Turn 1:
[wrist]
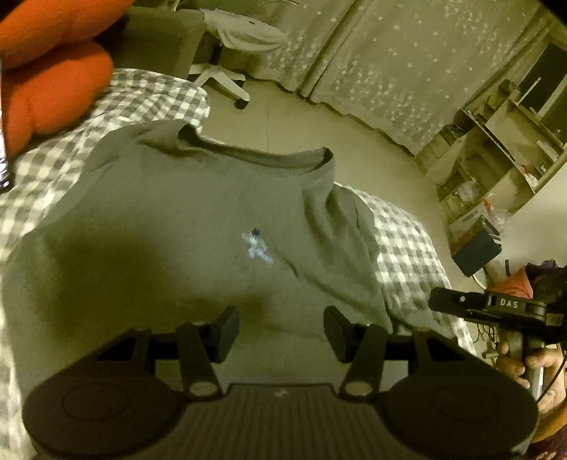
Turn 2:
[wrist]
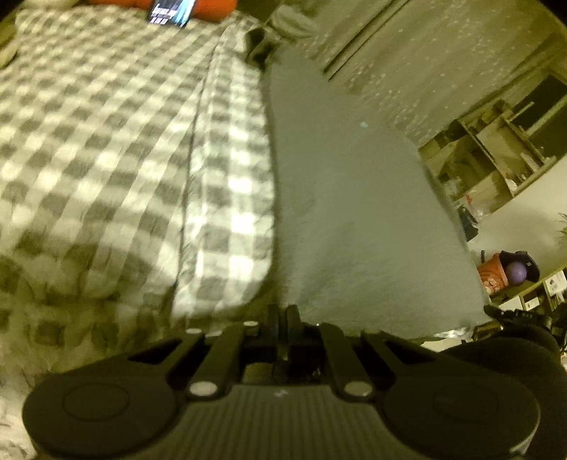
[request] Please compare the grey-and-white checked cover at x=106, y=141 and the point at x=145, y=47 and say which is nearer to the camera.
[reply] The grey-and-white checked cover at x=106, y=141, I think.
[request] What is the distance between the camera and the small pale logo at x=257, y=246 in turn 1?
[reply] Around 25.8 centimeters.
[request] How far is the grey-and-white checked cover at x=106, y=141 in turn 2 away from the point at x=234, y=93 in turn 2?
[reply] About 14.6 centimeters.
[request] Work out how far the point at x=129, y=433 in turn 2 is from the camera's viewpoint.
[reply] The camera is 3.9 centimeters from the point at x=129, y=433 in turn 2.
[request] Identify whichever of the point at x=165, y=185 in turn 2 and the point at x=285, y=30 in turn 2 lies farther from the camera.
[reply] That would be the point at x=285, y=30 in turn 2.
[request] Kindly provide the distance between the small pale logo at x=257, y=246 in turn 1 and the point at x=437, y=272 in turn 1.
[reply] Roughly 34.4 centimeters.
